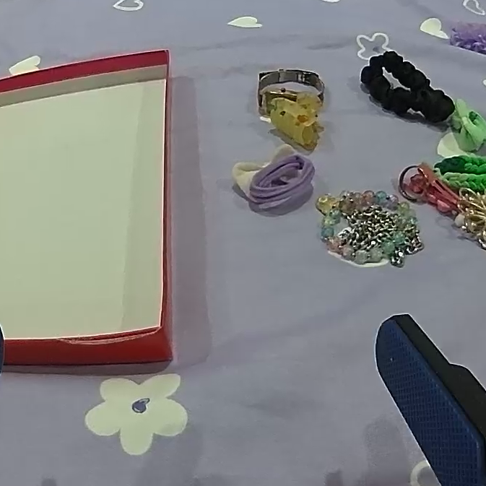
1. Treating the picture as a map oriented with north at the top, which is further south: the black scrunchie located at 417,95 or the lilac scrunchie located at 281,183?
the lilac scrunchie
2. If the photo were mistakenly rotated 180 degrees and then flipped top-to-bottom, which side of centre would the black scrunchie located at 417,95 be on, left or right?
left
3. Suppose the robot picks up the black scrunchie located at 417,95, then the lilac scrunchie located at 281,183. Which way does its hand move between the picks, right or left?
left
